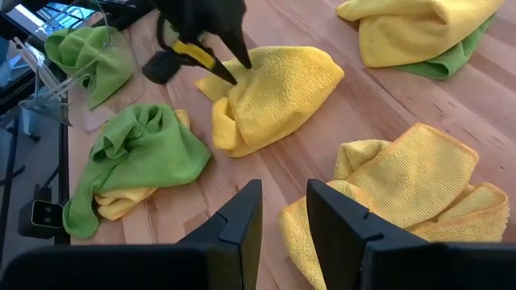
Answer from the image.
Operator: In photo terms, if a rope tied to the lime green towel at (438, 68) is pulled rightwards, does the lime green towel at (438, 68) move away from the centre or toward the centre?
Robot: Away from the centre
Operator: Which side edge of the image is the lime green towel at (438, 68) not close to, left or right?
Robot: Left
